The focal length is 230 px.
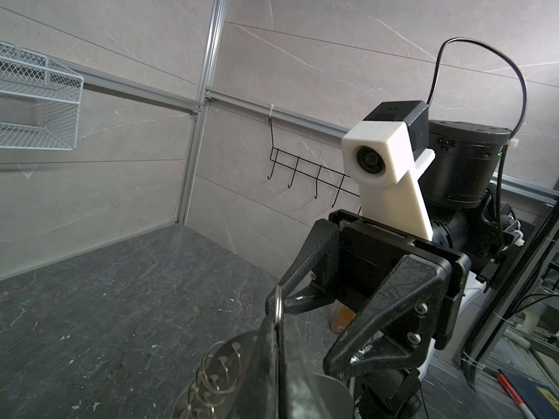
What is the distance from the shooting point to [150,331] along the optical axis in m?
0.490

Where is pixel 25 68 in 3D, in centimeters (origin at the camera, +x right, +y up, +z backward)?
(-45.0, 23.3, -40.2)

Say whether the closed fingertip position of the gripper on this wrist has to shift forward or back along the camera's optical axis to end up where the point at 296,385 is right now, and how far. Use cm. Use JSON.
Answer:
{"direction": "back", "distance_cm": 3.2}

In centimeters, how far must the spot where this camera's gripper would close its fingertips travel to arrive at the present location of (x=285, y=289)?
5.5

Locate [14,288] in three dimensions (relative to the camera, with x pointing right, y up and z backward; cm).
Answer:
(-53.8, -14.9, -48.2)

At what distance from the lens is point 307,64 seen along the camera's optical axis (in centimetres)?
68.7

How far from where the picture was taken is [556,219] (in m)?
0.518

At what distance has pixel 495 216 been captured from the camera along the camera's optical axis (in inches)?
8.67

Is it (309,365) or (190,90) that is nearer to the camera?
(309,365)

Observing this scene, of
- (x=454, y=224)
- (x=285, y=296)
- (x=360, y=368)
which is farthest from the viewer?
(x=454, y=224)

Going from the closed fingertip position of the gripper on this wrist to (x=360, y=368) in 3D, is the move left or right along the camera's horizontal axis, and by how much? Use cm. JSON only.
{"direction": "right", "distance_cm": 4.4}

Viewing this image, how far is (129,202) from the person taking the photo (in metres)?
0.724

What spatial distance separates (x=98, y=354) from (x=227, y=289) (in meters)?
0.300

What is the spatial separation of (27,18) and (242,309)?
0.696 metres

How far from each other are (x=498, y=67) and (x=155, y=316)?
941 millimetres

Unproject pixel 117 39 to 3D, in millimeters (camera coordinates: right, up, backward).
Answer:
(-385, 377, -537)

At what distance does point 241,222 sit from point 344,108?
50.4cm

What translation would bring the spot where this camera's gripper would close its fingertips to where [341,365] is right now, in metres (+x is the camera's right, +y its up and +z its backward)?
(0.031, -0.024, -0.021)

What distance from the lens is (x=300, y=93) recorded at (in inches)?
27.97

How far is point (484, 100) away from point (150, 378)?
0.891 m

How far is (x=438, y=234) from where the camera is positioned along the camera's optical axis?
0.191 metres

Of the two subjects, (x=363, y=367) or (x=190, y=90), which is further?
(x=190, y=90)

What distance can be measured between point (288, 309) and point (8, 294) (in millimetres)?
626

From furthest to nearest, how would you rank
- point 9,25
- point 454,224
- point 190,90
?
point 190,90 > point 9,25 > point 454,224

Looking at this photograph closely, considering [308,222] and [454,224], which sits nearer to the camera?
[454,224]

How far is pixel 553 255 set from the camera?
53.3 centimetres

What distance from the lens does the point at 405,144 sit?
0.413 ft
